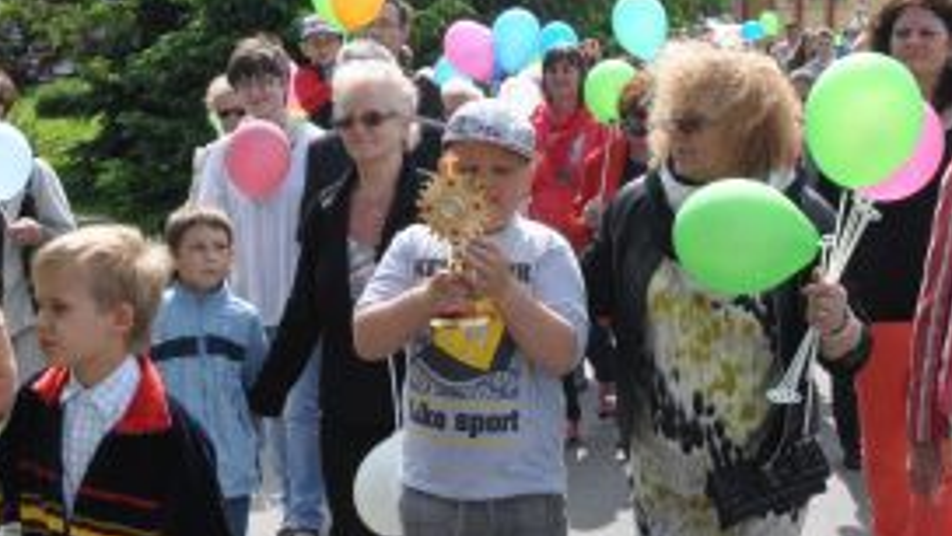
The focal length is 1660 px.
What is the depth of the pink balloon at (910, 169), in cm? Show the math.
Edges: (940, 116), (871, 202)
Physical size ≈ 34.1 cm
Size in the image = √((940 - 871)² + (202 - 116)²) = 110 px
Distance = focal length × physical size / size in the image = 1660 × 34.1 / 110 = 514.6 cm
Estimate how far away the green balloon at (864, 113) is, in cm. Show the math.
Edges: (864, 52), (864, 189)
Physical size ≈ 34.4 cm
Size in the image = 189 - 52 = 137 px
Distance = focal length × physical size / size in the image = 1660 × 34.4 / 137 = 416.8 cm
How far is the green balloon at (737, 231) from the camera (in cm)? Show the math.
Edges: (672, 238), (822, 238)
Physical size ≈ 33.1 cm
Size in the image = 822 - 672 = 150 px
Distance = focal length × physical size / size in the image = 1660 × 33.1 / 150 = 366.3 cm
